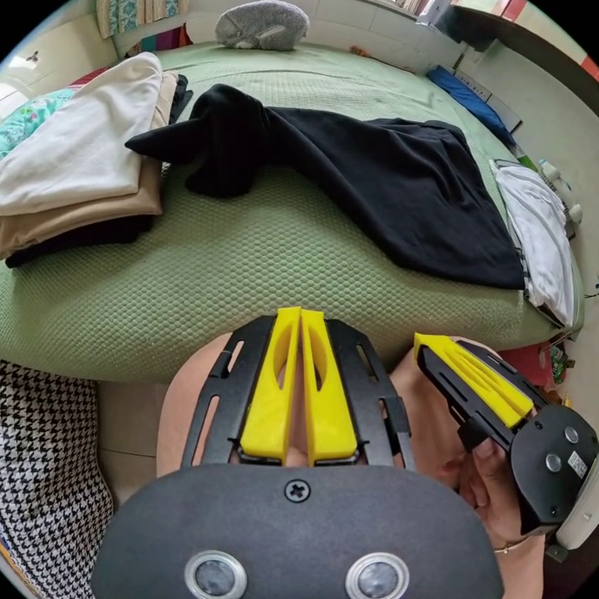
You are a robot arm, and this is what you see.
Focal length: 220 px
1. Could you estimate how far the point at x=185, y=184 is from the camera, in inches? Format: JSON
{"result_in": 8.8}
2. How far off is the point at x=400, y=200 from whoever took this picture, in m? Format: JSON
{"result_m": 0.234}
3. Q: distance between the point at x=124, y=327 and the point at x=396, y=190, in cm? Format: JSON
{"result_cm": 34.3}
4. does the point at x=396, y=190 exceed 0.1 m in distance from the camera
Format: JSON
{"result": true}
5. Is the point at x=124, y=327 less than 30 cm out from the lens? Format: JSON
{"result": true}
